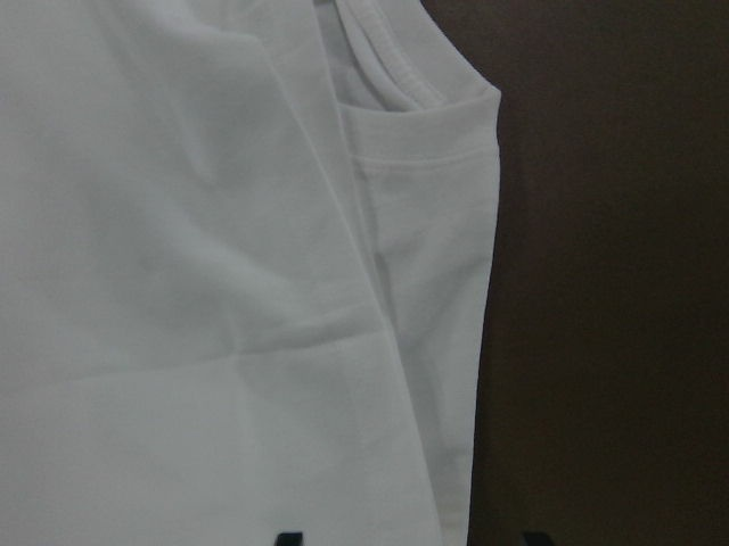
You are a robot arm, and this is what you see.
Estimate the distance from the camera to the point at 338,58. (in cm) A rough figure will do. Format: JSON
=> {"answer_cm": 23}
What depth does the camera see the point at 689,411 at? (in cm) A rough figure will do. Format: JSON
=> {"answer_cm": 20}
The point at 702,430 — depth? (in cm) A rough figure will do. Format: JSON
=> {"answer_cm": 20}
Depth to the point at 29,290, please. (in cm) A rough figure will do. Format: JSON
=> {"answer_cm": 23}
Measure the straight-line distance from the point at 702,430 to the point at 338,58. (in cm) A rough figure will do. Format: JSON
=> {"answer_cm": 21}
Say how far the point at 524,170 is from the point at 435,452. (in cm) A rough figure will do. Format: JSON
=> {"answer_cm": 12}
From where this photo was taken, how far away is the point at 435,452? (in cm) A rough figure will do. Format: JSON
=> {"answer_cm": 21}
